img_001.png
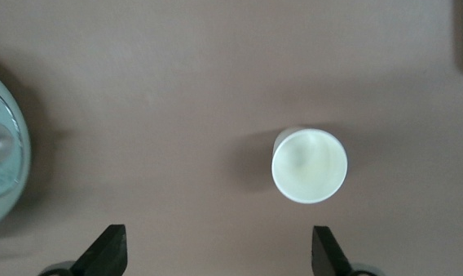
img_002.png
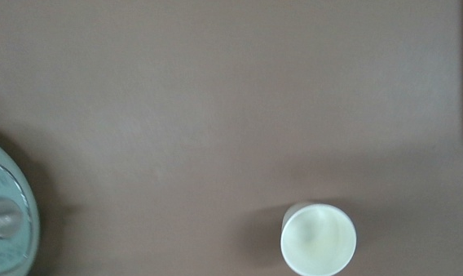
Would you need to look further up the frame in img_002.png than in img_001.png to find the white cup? No
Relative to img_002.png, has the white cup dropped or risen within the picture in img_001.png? Risen
